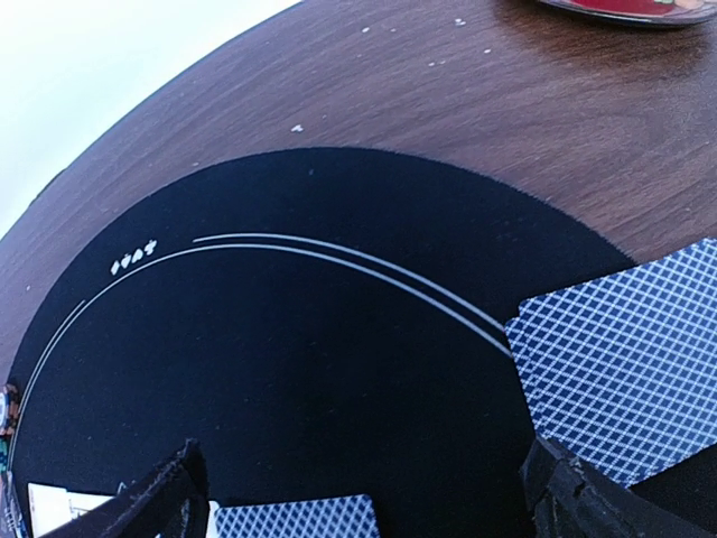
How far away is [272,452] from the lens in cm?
12.1

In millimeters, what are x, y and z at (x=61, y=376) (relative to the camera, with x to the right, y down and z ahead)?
(-189, 69, 178)

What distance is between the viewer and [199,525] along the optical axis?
0.268 feet

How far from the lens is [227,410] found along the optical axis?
13.3cm

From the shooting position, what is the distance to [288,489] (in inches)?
4.46

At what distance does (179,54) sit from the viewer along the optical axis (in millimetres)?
283

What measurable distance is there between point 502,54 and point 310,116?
4.11 inches

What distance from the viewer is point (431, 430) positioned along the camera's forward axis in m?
0.11

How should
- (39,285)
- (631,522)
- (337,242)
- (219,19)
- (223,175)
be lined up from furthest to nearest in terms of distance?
1. (219,19)
2. (39,285)
3. (223,175)
4. (337,242)
5. (631,522)

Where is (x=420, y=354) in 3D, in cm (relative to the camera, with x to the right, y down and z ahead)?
(1.8, 2.8, 11.8)

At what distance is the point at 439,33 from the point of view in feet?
0.60

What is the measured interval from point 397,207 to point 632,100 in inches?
4.72

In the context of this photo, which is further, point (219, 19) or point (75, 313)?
point (219, 19)

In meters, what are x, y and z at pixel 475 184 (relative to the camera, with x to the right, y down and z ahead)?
(0.042, -0.030, 0.135)

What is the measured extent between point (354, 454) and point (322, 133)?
0.14 meters

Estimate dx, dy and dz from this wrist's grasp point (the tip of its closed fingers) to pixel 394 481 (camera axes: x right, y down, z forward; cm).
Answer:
(0.8, 1.2, 1.2)

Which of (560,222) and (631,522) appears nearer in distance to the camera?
(631,522)

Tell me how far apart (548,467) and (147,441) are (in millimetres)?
159

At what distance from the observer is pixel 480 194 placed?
0.438ft

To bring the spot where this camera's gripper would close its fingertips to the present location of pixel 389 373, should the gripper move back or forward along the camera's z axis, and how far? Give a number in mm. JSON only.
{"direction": "forward", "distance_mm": 27}

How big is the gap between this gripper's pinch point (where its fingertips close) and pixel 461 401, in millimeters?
35

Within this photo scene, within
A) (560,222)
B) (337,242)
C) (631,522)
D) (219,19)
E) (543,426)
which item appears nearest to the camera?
(631,522)

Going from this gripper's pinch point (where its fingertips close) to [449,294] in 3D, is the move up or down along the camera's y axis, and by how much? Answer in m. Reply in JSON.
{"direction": "up", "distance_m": 0.045}

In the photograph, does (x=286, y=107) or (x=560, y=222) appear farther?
(x=286, y=107)

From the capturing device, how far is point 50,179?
32.4 cm

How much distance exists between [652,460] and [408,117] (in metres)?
0.16

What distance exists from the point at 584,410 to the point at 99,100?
16.93 inches
